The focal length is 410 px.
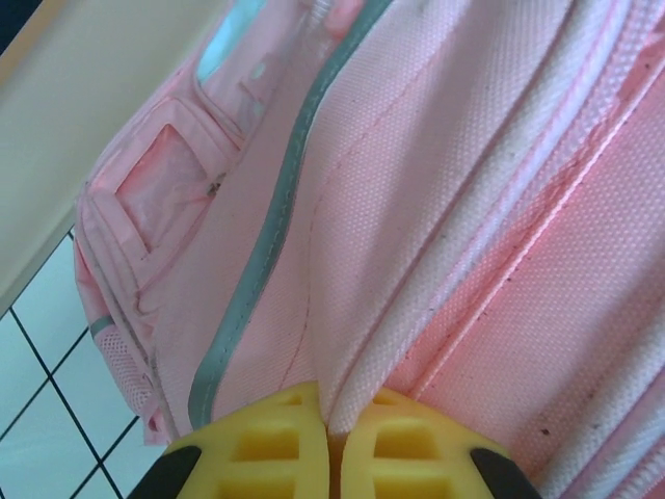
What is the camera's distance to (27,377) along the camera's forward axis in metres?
0.388

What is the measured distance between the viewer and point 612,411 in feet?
0.222

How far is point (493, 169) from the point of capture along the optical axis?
72 millimetres

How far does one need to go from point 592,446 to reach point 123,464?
0.365m

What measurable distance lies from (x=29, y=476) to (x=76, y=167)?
0.942 feet

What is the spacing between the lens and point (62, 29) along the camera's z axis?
337 mm

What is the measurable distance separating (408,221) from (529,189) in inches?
0.92

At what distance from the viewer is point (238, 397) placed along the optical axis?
10.8cm

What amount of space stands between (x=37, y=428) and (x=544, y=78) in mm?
466

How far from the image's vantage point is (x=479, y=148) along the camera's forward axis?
74 mm

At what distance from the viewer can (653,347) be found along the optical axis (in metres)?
0.067

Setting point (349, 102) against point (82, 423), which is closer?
point (349, 102)

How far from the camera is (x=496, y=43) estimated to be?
7.8 cm

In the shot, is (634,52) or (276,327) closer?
(634,52)

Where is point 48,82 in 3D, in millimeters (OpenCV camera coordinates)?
(-244, -146, 352)

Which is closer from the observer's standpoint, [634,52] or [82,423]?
[634,52]

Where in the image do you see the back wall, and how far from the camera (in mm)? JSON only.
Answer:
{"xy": [94, 135], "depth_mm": 403}

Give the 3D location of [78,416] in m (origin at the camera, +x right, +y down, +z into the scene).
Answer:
(-0.221, 0.144, 0.357)
